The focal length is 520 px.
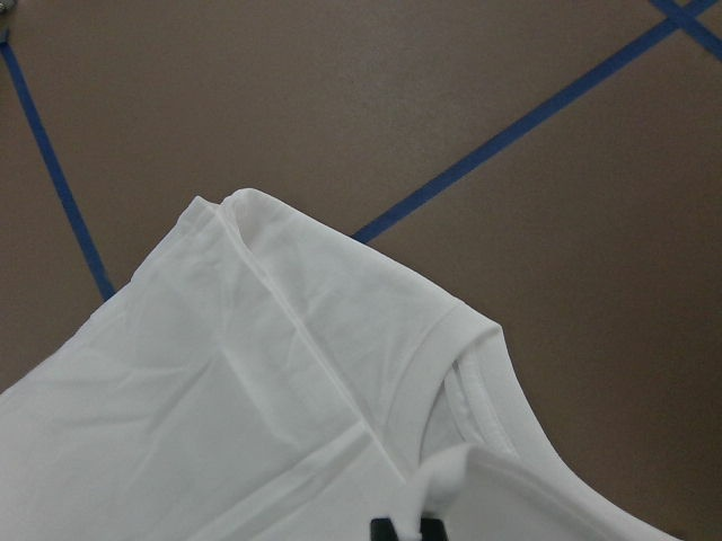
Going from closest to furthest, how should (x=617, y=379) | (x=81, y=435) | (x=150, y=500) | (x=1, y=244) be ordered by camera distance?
1. (x=617, y=379)
2. (x=150, y=500)
3. (x=81, y=435)
4. (x=1, y=244)

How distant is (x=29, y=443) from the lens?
0.327 m

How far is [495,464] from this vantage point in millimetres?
224

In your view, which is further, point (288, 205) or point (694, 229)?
point (288, 205)

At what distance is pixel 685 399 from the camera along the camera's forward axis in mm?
252

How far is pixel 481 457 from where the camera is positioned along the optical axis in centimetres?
22.0

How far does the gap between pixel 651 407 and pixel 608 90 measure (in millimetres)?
182

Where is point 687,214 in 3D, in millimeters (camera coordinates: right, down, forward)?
(173, -29, 278)

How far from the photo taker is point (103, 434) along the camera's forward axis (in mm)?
317

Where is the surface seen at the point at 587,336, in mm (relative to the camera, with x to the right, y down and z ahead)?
(117, 35, 271)

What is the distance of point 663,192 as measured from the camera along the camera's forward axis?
284mm

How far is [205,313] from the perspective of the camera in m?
0.323

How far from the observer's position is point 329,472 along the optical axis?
0.279 metres

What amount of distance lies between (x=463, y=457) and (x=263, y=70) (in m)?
0.299

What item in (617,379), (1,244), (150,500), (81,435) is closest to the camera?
(617,379)

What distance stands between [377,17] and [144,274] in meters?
0.237

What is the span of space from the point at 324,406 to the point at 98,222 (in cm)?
21.3

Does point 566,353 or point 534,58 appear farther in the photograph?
point 534,58

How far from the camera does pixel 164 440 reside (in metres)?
0.306

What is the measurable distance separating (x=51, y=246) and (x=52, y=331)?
2.53 inches

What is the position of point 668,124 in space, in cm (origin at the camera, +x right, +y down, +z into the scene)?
(17.3, -8.2, 29.5)

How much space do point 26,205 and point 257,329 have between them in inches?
8.69

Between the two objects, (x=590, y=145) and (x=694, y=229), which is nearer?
(x=694, y=229)
